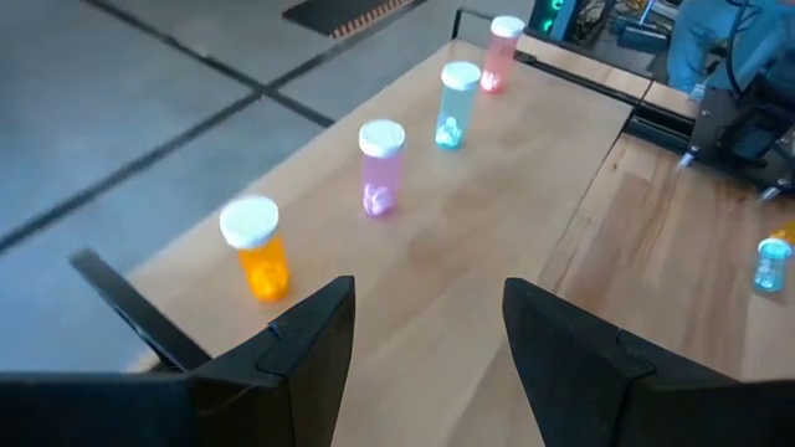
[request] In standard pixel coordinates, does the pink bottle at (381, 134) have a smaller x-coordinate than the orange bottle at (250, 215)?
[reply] no
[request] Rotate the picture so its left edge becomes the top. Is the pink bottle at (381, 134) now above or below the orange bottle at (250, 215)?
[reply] below
